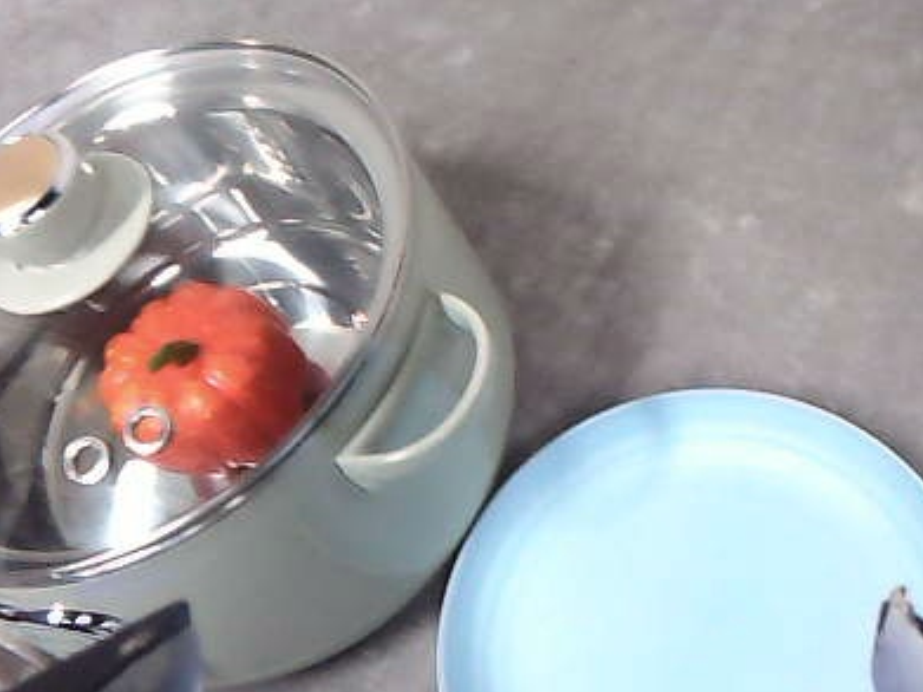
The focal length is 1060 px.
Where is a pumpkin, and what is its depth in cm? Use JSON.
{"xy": [201, 374], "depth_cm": 40.7}
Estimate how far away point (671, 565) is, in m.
0.42
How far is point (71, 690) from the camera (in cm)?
10.1
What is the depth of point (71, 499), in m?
0.46
